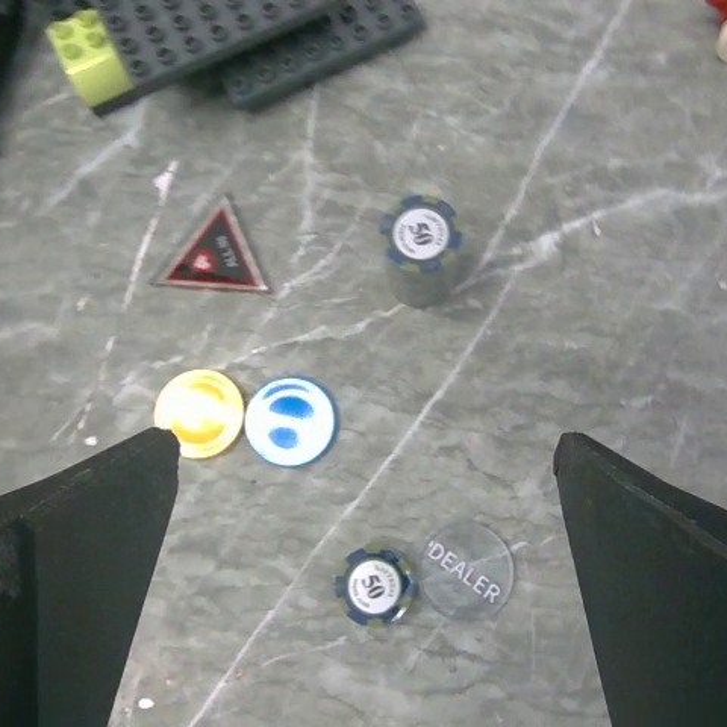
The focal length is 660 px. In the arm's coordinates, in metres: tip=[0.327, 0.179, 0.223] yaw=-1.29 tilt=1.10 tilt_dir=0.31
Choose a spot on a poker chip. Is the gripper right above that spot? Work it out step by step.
Poker chip: pixel (373, 579)
Where the gripper would land: (405, 485)
Offset right in the picture: about -0.016 m
Offset up in the picture: about -0.047 m
Picture right, in the arm's axes = (cos(yaw), sin(yaw)) = (cos(-1.29), sin(-1.29)) = (0.277, -0.961)
Picture up, in the arm's axes = (-sin(yaw), cos(yaw)) = (0.961, 0.277)
Move = offset right * picture right + offset up * picture up = -0.016 * (0.277, -0.961) + (-0.047) * (0.961, 0.277) = (-0.050, 0.002) m
Target = tip + move = (0.327, 0.179) + (-0.050, 0.002) = (0.277, 0.181) m
Length of the move = sqrt((-0.050)^2 + 0.002^2) = 0.050 m
Lined up (within 0.02 m)? 0.050 >= 0.02, so no
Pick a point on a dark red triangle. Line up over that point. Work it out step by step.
Dark red triangle: pixel (217, 265)
Where the gripper would land: (405, 485)
Offset right in the picture: about -0.109 m
Offset up in the picture: about 0.127 m
Picture right, in the arm's axes = (cos(yaw), sin(yaw)) = (cos(-1.29), sin(-1.29)) = (0.277, -0.961)
Picture up, in the arm's axes = (-sin(yaw), cos(yaw)) = (0.961, 0.277)
Move = offset right * picture right + offset up * picture up = -0.109 * (0.277, -0.961) + 0.127 * (0.961, 0.277) = (0.092, 0.140) m
Target = tip + move = (0.327, 0.179) + (0.092, 0.140) = (0.419, 0.319) m
Length of the move = sqrt(0.092^2 + 0.140^2) = 0.168 m
Lined up before moving (within 0.02 m)? 0.168 >= 0.02, so no
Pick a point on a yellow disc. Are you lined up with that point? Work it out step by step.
Yellow disc: pixel (199, 409)
Where the gripper would land: (405, 485)
Offset right in the picture: about -0.114 m
Offset up in the picture: about 0.042 m
Picture right, in the arm's axes = (cos(yaw), sin(yaw)) = (cos(-1.29), sin(-1.29)) = (0.277, -0.961)
Picture up, in the arm's axes = (-sin(yaw), cos(yaw)) = (0.961, 0.277)
Move = offset right * picture right + offset up * picture up = -0.114 * (0.277, -0.961) + 0.042 * (0.961, 0.277) = (0.009, 0.121) m
Target = tip + move = (0.327, 0.179) + (0.009, 0.121) = (0.336, 0.300) m
Length of the move = sqrt(0.009^2 + 0.121^2) = 0.121 m
Lined up (within 0.02 m)? 0.121 >= 0.02, so no
